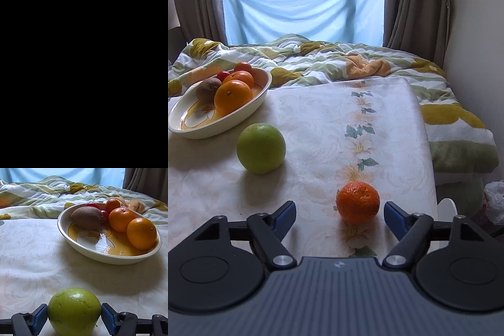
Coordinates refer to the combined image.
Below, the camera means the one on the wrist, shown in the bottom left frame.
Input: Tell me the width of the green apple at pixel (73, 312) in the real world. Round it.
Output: about 5 cm
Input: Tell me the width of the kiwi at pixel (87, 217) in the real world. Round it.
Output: about 6 cm
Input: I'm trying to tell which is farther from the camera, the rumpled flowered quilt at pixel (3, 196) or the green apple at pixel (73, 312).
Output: the rumpled flowered quilt
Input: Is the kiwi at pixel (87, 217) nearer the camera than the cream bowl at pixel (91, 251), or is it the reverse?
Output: the cream bowl
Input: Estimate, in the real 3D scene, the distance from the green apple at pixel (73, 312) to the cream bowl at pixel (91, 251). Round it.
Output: about 11 cm
